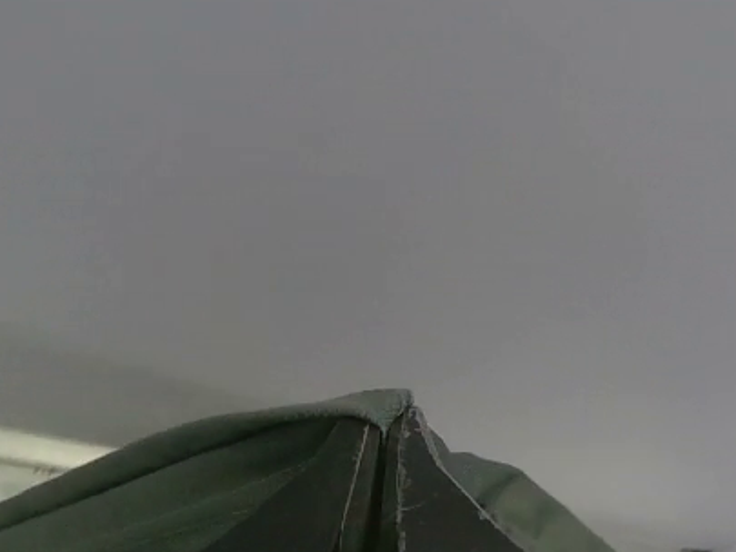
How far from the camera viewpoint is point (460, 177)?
1.051 ft

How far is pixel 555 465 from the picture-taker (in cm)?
61.5

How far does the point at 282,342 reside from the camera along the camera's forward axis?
16.94 inches

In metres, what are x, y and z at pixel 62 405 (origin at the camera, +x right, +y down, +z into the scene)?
(-0.201, 0.086, 0.482)

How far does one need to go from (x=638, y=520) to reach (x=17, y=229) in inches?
27.28

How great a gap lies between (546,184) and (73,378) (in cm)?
31.5

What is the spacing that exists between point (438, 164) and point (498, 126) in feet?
0.106

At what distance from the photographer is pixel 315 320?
0.413m

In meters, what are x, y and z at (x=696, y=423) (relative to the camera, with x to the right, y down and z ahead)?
(0.268, 0.121, 0.553)

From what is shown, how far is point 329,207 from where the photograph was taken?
0.335 m

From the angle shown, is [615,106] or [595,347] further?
[595,347]

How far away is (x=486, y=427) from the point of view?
0.542m

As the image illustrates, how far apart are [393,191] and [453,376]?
0.186 m

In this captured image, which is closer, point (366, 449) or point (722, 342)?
point (366, 449)

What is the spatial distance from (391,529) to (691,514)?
2.628 ft

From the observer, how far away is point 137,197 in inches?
12.91

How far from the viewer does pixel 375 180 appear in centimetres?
32.2

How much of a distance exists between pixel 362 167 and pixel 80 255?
15.0cm

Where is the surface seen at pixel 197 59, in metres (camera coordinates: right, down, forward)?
(-0.062, -0.080, 0.269)

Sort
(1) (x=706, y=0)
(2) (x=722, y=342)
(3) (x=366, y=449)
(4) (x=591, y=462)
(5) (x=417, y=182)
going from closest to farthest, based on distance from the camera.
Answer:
(3) (x=366, y=449)
(1) (x=706, y=0)
(5) (x=417, y=182)
(2) (x=722, y=342)
(4) (x=591, y=462)

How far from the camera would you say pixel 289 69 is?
274 millimetres

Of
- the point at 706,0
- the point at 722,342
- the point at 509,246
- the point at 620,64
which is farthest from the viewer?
the point at 722,342

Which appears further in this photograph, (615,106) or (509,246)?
(509,246)
